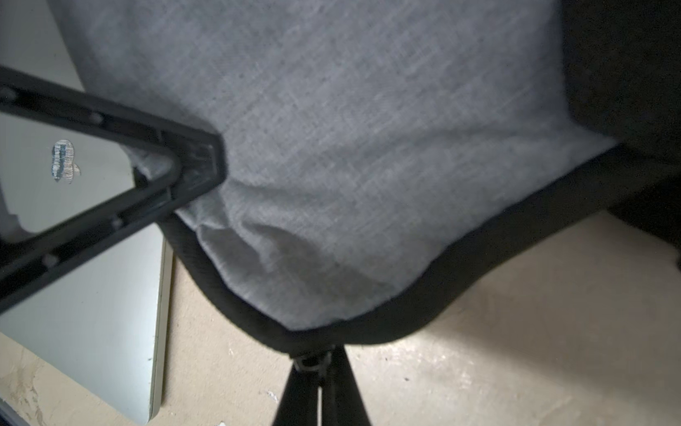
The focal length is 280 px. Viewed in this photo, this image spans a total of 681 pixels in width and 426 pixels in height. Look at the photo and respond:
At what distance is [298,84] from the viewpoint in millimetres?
78

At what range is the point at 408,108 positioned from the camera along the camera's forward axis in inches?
3.08

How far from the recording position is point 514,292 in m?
0.123

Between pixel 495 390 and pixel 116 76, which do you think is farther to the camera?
pixel 495 390

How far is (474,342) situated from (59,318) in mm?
300

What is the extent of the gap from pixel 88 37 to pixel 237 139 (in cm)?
5.3

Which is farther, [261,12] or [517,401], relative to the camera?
[517,401]

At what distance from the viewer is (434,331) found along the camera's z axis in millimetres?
133

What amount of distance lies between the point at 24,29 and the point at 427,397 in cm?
37.7

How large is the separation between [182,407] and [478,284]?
7.87 inches

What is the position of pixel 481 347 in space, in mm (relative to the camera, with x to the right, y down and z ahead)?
(60, 54, 128)

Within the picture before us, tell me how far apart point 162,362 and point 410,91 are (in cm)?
21.6

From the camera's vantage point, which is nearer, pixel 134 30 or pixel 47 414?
pixel 134 30

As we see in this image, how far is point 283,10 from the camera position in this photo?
74 millimetres

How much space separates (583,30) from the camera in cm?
7.4

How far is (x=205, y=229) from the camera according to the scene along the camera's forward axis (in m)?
0.085

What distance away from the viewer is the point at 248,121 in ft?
0.268

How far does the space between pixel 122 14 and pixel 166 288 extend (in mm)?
154

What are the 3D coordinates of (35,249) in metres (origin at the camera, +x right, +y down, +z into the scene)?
(-0.079, 0.009, 0.066)

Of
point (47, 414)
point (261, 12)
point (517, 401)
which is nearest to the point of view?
point (261, 12)

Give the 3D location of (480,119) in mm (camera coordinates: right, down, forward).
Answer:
(39, -25, 79)

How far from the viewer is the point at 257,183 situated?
0.085 m

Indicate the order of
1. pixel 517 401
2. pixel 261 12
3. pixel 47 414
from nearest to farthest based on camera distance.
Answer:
pixel 261 12 < pixel 517 401 < pixel 47 414
